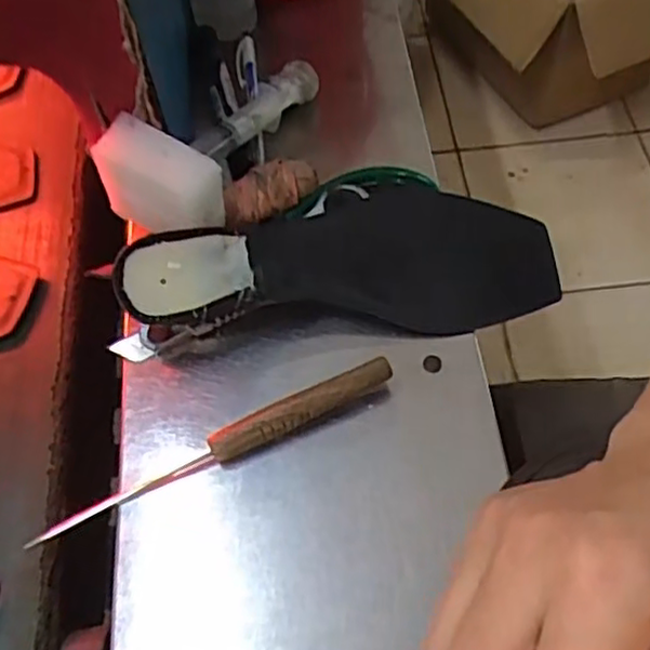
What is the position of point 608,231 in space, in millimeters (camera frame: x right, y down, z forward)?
(596, -196, 1548)

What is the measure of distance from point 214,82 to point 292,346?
216mm

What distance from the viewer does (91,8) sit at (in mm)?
359

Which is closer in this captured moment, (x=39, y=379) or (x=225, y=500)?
(x=225, y=500)

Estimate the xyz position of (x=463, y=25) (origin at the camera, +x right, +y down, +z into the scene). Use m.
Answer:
(0.331, -0.713, 1.791)

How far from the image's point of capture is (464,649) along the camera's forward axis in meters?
0.19

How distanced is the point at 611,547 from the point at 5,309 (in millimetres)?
394

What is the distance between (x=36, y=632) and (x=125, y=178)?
23.4cm

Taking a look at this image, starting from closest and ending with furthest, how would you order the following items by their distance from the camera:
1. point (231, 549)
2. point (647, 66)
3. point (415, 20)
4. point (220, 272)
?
point (231, 549) < point (220, 272) < point (647, 66) < point (415, 20)

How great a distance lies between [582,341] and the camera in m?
1.37

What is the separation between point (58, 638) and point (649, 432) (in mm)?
289

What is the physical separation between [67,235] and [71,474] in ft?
0.56

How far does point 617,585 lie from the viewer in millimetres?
170

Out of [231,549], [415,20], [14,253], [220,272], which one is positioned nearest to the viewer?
[231,549]

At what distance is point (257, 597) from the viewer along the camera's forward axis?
1.121ft

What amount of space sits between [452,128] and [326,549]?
4.819 ft

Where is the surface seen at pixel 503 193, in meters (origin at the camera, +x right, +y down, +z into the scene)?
(0.397, -0.293, 1.650)

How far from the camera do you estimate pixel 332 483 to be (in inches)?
14.66

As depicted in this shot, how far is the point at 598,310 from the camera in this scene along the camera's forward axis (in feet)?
4.59

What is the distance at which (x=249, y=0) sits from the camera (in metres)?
0.58

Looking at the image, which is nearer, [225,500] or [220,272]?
[225,500]

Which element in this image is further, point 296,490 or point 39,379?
point 39,379

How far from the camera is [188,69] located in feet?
1.84
